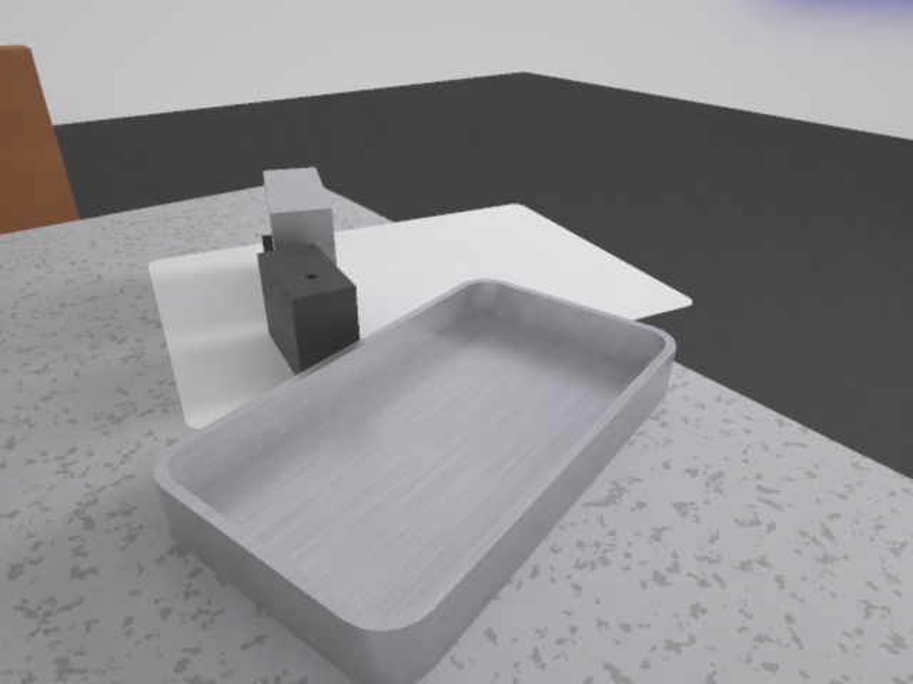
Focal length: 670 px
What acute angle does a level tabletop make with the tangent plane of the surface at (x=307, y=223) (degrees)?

90

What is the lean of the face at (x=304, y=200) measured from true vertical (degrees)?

90

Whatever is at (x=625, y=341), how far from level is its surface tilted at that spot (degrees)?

90

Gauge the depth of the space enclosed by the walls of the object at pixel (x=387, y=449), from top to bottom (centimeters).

2.9

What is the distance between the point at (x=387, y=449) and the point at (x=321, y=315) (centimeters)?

10.3

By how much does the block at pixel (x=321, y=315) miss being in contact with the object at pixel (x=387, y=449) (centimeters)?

1.3

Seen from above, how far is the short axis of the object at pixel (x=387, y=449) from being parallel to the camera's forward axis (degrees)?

53

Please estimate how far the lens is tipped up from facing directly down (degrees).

60

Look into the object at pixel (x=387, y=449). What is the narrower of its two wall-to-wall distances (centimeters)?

15.3

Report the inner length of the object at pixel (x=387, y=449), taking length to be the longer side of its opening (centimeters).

27.6

